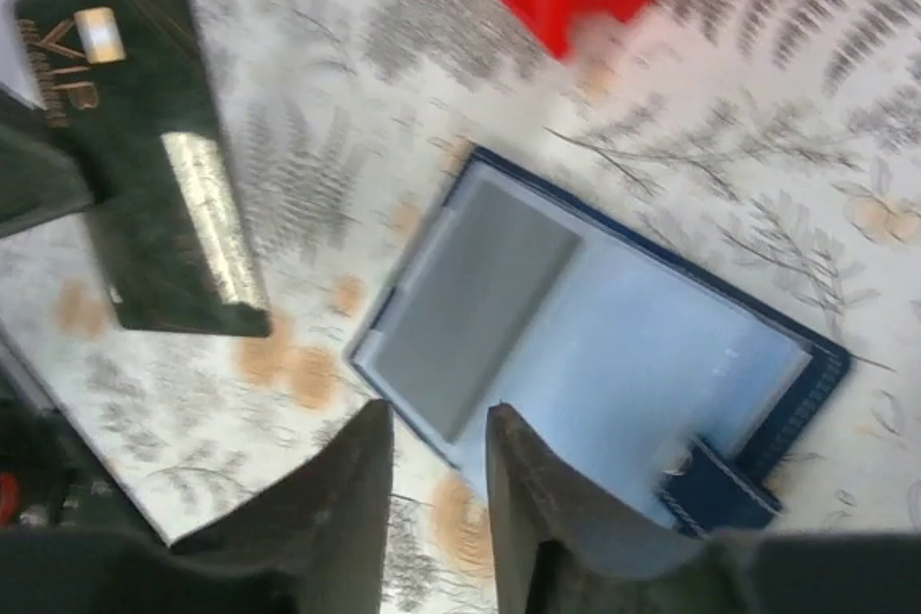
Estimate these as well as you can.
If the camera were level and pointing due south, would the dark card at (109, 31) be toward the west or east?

east

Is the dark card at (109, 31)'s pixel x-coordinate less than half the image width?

yes

